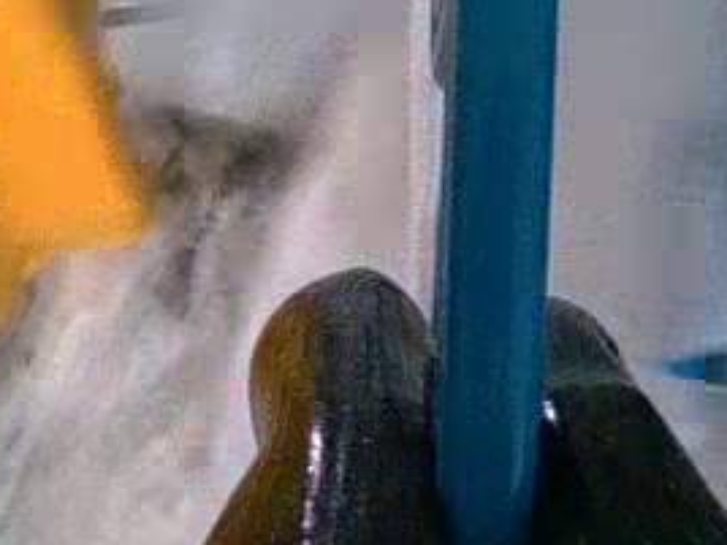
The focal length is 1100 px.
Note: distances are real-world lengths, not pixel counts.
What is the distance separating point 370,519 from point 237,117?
906 millimetres

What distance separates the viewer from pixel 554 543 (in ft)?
0.209

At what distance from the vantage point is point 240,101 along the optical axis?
3.145 ft

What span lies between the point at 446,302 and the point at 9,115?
0.623 meters

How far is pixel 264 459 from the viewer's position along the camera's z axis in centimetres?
6.9

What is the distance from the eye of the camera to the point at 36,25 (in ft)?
1.980

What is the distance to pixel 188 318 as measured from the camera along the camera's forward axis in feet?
2.796

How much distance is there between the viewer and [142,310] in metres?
0.861

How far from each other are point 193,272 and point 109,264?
7.2 centimetres

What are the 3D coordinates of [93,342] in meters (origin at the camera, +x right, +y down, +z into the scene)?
(-0.209, 0.056, 0.850)

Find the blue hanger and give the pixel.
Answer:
(497, 93)

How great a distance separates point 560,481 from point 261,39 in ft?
3.139

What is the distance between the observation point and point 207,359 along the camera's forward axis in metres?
0.832

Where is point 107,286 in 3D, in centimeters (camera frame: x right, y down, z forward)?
(-20.5, 1.2, 87.6)

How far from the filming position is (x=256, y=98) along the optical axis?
958mm
